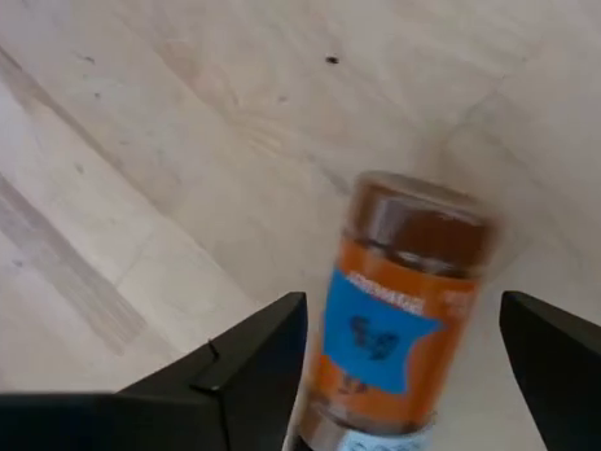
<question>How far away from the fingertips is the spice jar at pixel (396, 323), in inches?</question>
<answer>0.2 in</answer>
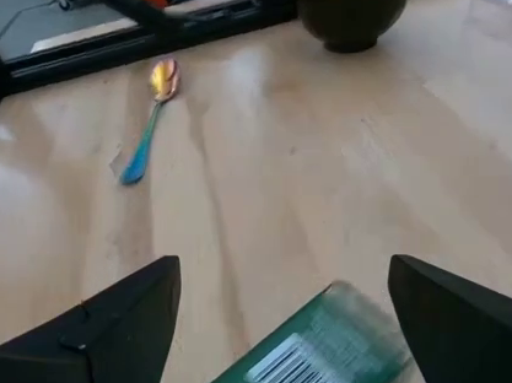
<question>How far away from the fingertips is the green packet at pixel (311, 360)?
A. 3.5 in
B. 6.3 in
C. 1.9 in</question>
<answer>C. 1.9 in</answer>
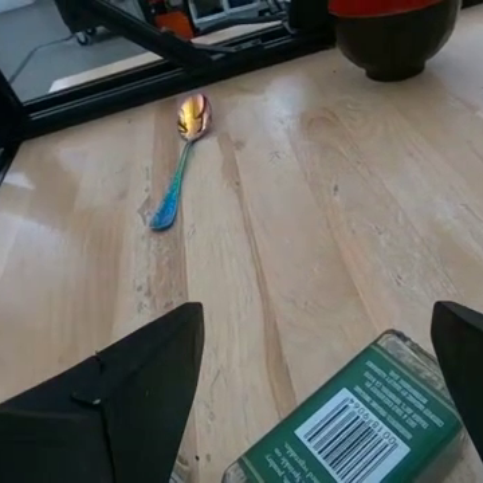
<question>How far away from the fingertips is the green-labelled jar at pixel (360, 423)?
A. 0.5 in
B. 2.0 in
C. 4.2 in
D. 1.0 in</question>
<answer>B. 2.0 in</answer>
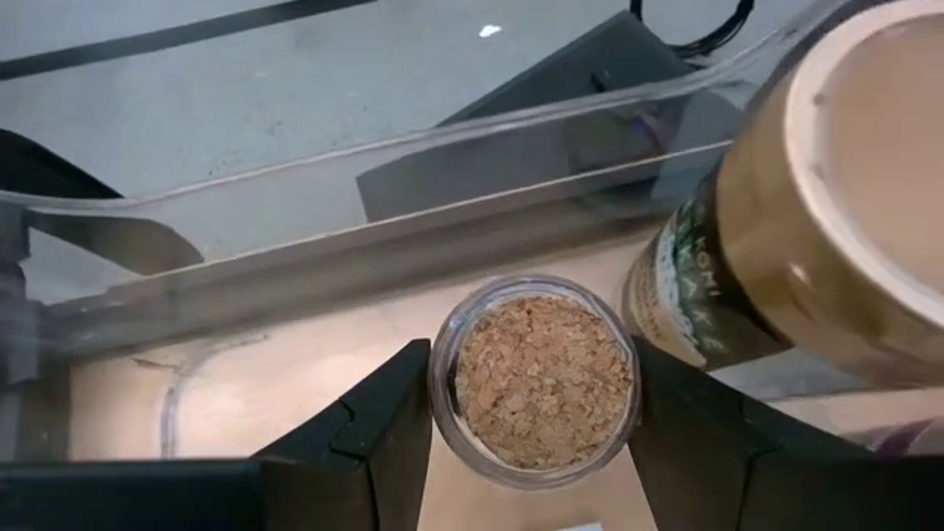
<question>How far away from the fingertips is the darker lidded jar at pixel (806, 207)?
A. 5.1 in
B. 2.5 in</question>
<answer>B. 2.5 in</answer>
